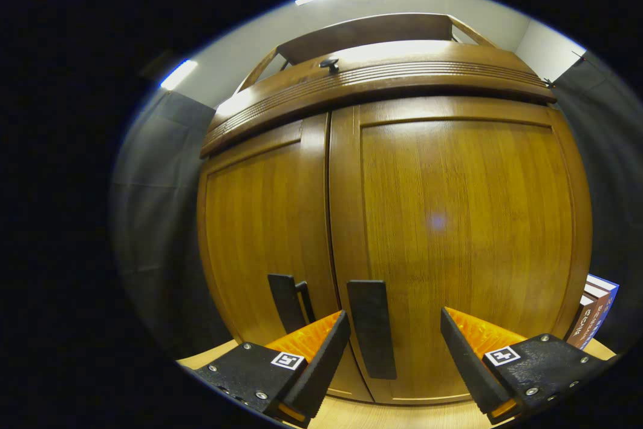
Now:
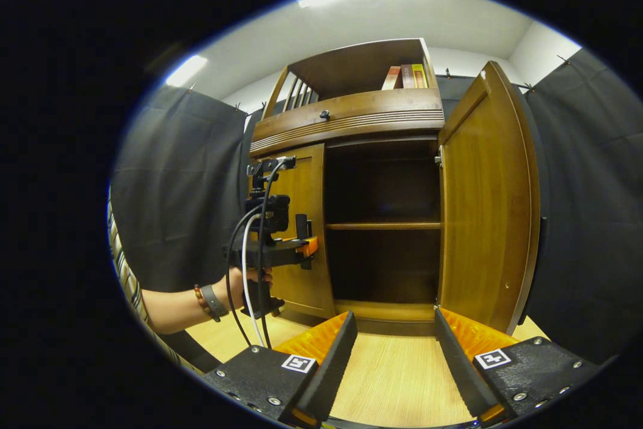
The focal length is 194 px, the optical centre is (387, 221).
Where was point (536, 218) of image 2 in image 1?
moved
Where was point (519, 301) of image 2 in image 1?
moved
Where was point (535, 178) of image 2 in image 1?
moved
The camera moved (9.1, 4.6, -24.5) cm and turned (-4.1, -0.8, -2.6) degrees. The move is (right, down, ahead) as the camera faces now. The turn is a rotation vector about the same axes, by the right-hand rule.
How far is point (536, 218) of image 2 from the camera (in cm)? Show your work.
Match in image 1: it moved, so can't triangulate
Depth by eye ≈ 10.8 cm
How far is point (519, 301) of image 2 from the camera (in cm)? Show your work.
Match in image 1: it moved, so can't triangulate
Depth by eye ≈ 11.5 cm
